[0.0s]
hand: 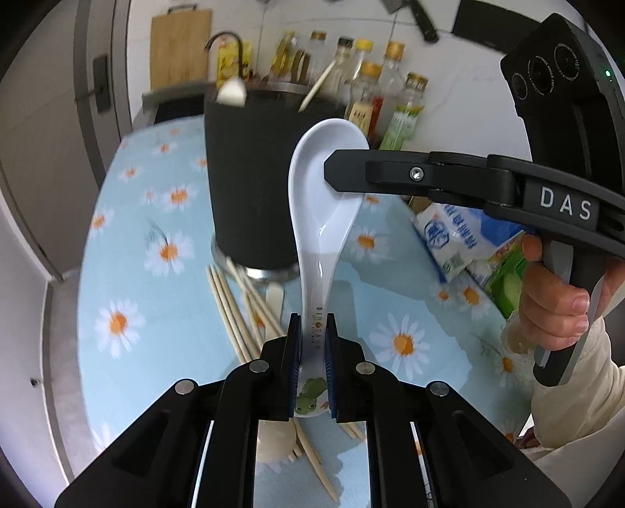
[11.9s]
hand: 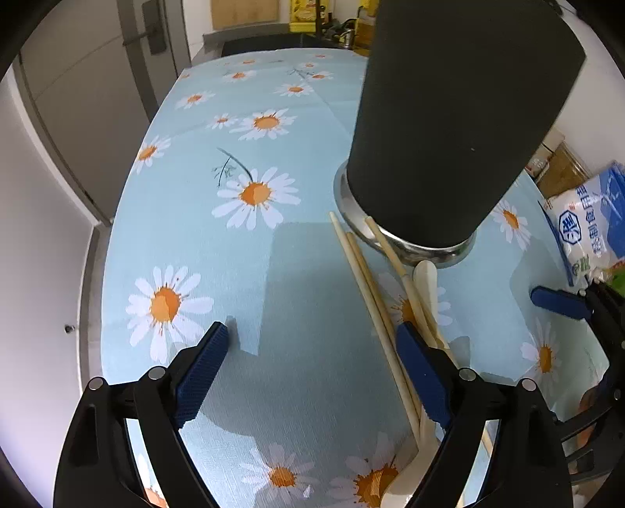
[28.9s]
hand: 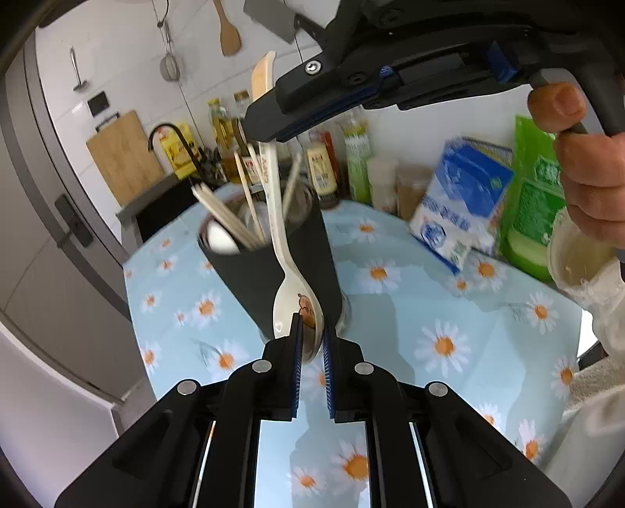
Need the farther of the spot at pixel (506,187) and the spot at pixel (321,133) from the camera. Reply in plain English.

The spot at pixel (321,133) is more distant.

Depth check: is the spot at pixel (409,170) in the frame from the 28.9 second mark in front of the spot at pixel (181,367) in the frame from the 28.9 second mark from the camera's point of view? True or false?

false

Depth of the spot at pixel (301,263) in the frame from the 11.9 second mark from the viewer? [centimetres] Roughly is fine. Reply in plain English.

14 cm or so.

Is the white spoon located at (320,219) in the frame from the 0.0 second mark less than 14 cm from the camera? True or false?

true

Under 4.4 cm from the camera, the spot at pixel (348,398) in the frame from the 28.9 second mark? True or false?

false

